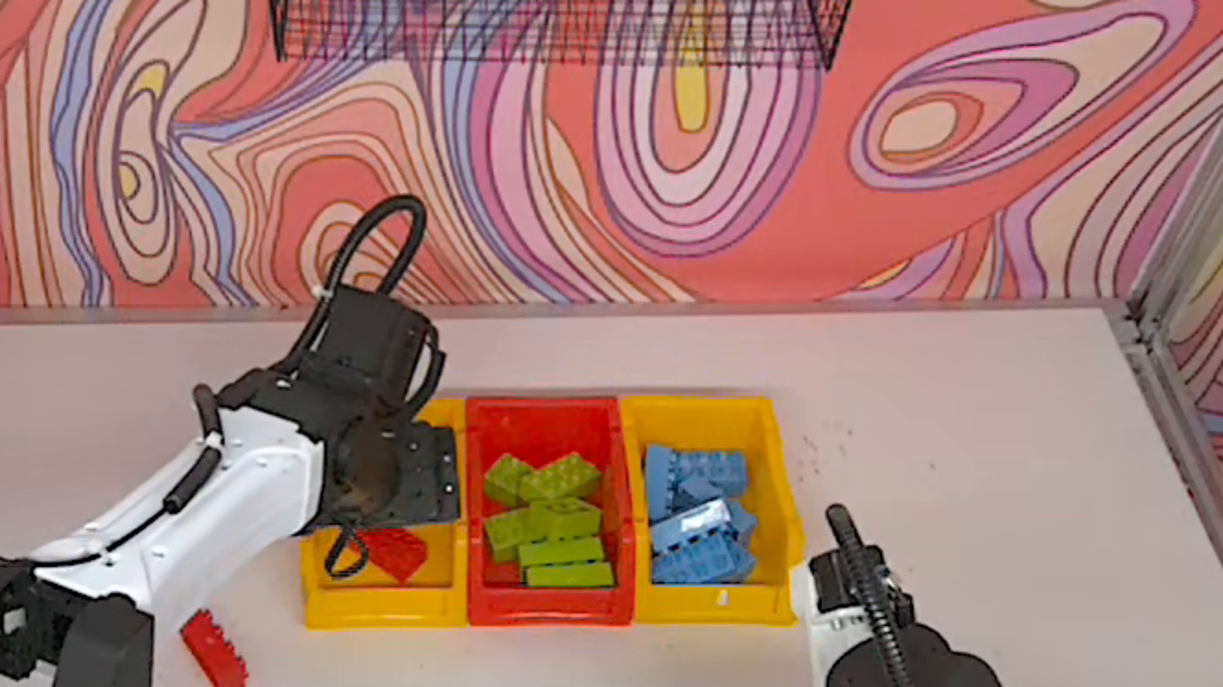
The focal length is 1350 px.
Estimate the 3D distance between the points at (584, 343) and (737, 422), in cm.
24.3
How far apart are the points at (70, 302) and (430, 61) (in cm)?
42.8
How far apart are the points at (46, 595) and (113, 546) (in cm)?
3.7
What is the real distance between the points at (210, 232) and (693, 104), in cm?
44.2
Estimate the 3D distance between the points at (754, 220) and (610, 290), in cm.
14.7
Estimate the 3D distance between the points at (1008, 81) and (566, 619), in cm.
58.7
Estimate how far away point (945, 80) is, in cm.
110.6
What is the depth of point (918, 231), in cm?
123.2
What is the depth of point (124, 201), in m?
1.20
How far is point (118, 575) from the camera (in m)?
0.57
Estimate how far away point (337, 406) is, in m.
0.72
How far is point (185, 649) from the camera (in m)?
1.01
